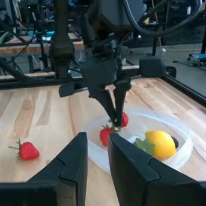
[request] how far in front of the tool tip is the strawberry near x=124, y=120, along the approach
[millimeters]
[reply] about 244 millimeters
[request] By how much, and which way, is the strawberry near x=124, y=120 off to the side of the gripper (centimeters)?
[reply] 6.6 centimeters right
